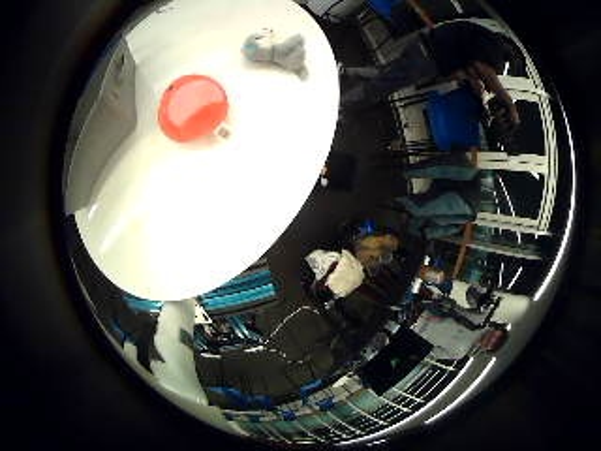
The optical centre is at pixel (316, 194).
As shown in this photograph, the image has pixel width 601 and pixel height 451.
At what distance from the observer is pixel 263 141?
0.266 metres

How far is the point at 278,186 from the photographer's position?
0.947ft

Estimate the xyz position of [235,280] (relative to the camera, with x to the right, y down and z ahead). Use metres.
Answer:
(-0.223, 0.243, 0.302)

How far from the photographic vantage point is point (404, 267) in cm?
68.0

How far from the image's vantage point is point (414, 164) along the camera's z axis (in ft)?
3.418

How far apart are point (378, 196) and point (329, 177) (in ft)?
2.587

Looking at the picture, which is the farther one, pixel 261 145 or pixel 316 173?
pixel 316 173

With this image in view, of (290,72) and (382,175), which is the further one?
(382,175)

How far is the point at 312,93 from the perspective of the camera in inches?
12.13

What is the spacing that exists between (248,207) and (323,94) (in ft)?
1.088

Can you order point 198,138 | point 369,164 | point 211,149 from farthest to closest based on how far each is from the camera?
1. point 369,164
2. point 211,149
3. point 198,138

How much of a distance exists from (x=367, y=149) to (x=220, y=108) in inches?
59.53

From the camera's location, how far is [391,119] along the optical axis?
172.8cm

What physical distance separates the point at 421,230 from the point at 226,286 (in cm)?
139.6

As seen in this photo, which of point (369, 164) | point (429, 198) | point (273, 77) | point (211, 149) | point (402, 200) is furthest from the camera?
point (369, 164)

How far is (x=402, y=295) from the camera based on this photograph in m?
0.572

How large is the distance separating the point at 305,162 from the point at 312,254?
94.0 cm

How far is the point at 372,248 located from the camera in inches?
36.20

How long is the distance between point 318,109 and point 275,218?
0.280 meters

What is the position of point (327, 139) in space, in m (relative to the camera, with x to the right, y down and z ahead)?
(0.025, -0.130, 0.341)

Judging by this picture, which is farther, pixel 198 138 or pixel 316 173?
pixel 316 173

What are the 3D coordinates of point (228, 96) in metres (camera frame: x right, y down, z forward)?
(-0.183, -0.193, 0.217)

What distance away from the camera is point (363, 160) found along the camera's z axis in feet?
4.723
